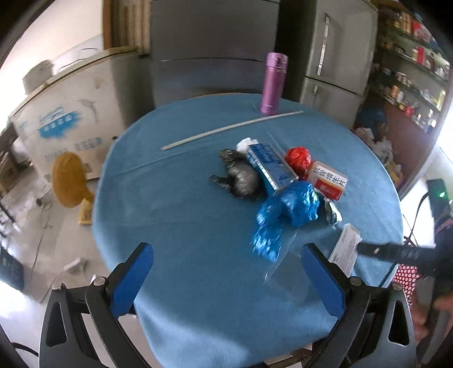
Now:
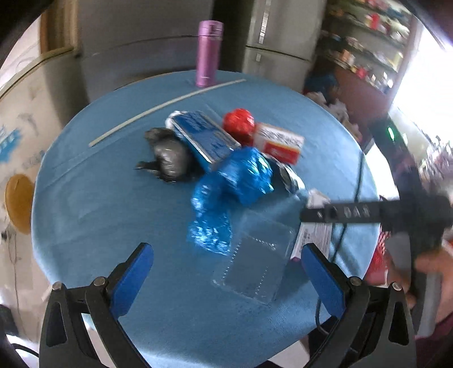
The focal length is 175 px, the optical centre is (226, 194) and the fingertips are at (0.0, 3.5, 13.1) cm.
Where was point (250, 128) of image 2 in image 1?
[307, 165]
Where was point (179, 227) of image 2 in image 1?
[240, 234]
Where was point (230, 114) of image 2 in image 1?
[292, 150]
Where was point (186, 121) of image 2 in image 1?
[259, 151]
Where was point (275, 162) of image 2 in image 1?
[323, 197]
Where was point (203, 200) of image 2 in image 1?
[266, 217]
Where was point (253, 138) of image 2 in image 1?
[308, 173]
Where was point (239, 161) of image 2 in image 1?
[297, 192]
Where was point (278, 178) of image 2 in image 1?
[322, 209]
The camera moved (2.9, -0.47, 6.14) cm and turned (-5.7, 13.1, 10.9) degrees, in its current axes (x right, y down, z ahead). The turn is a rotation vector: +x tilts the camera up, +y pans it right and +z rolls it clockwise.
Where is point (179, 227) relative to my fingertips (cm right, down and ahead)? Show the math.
Same point in image 1: (240, 234)
Lens distortion: too large to triangulate
Depth ≈ 20.4 cm
Right of the camera ≈ -5.7 cm
Down from the camera ≈ 4.0 cm
From the fingertips = (right, down, depth) − fingertips = (-5.7, 4.0, 20.4) − (0.0, 3.5, 13.1) = (-5.7, 0.5, 7.3) cm
Between the fingers? no
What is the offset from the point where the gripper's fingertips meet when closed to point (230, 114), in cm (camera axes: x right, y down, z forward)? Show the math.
Same point in image 1: (292, 150)
Lens distortion: too large to triangulate
Depth ≈ 25.6 cm
Right of the camera ≈ 0.6 cm
Down from the camera ≈ -12.7 cm
From the fingertips = (right, down, depth) − fingertips = (0.6, -12.7, 25.6) − (0.0, 3.5, 13.1) = (0.6, -16.2, 12.5) cm
Between the fingers? no
